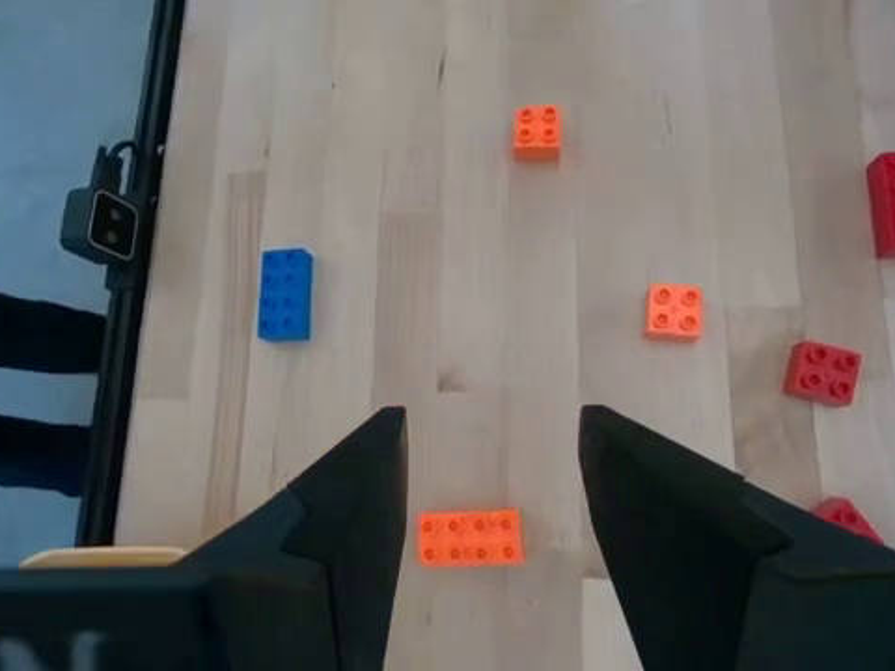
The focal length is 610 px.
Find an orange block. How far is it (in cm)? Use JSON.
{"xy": [470, 537], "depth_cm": 37.1}
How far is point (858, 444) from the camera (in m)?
0.36
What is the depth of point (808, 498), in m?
0.36
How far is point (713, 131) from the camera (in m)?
0.42
